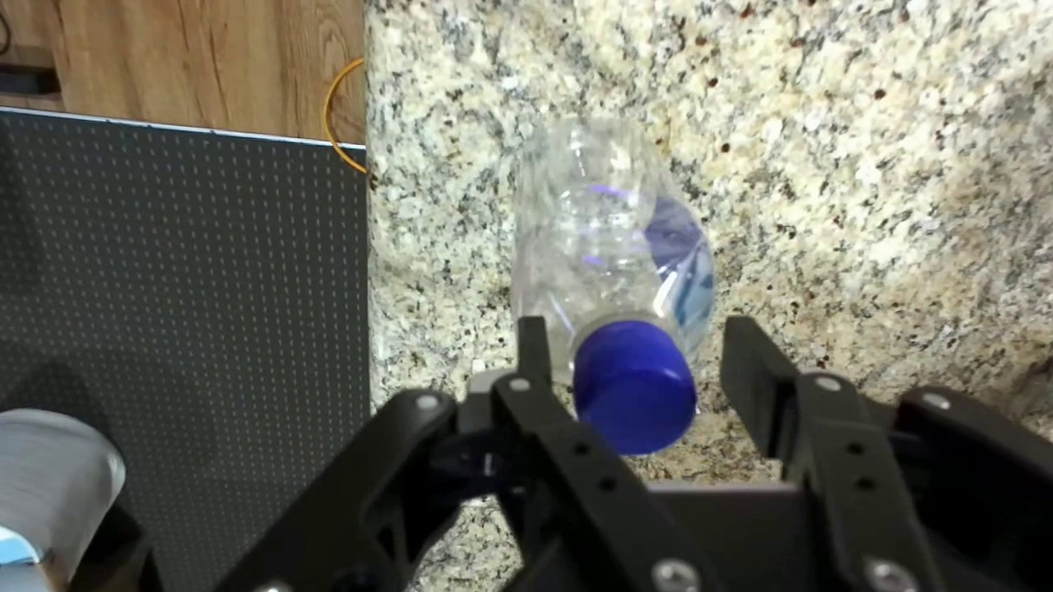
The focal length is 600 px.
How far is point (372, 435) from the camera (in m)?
0.11
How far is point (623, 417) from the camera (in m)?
0.14
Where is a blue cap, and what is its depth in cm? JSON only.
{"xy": [633, 386], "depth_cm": 14.0}
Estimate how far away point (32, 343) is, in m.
1.36
